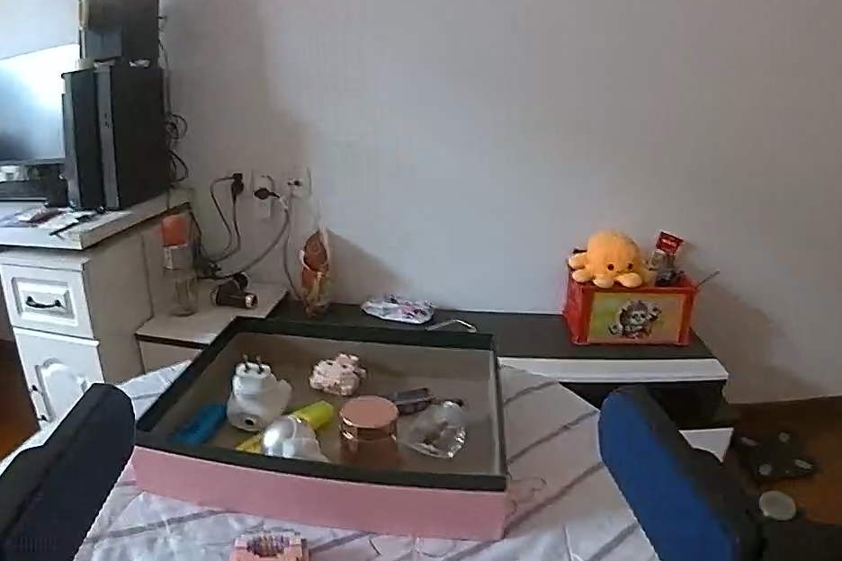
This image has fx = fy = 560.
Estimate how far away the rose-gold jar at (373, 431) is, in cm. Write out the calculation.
True size ≈ 4.1 cm
Opposite edges: (340, 431), (395, 431)
Apparent size = 395 - 340 = 55 px
Depth = focal length · true size / apparent size = 560 · 4.1 / 55 = 41.7 cm
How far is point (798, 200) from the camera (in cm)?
127.9
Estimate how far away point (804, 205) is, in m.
1.277
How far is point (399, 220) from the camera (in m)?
1.508
